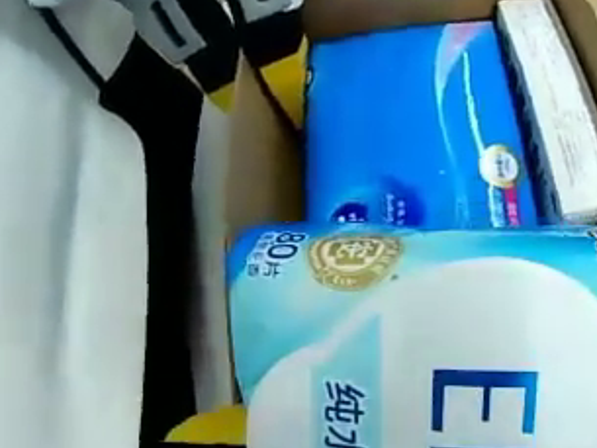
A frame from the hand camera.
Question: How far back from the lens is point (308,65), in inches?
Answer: 7.7 in

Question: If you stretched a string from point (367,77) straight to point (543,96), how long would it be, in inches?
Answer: 3.1 in

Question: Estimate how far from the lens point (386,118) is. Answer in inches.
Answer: 6.7 in

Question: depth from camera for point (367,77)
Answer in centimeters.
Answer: 18.1 cm

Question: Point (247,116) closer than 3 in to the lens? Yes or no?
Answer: no

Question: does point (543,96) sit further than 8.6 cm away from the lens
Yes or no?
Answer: yes

